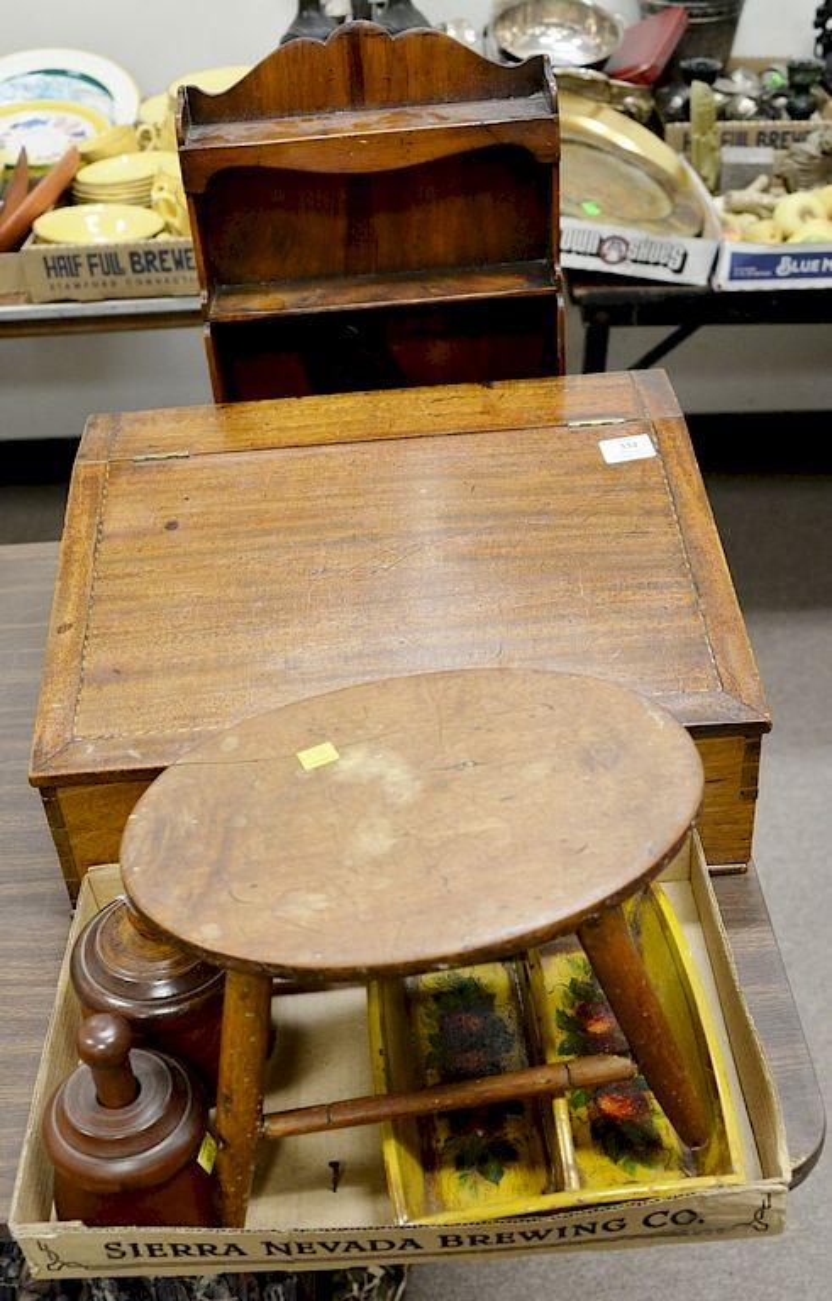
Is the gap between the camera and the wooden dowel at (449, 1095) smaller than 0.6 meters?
no

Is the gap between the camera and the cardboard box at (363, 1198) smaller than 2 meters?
yes

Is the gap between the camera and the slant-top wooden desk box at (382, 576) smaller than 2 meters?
yes

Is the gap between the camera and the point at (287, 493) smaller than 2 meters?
yes

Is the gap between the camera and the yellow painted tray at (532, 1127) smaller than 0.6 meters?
no

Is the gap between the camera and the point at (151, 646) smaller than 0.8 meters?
no

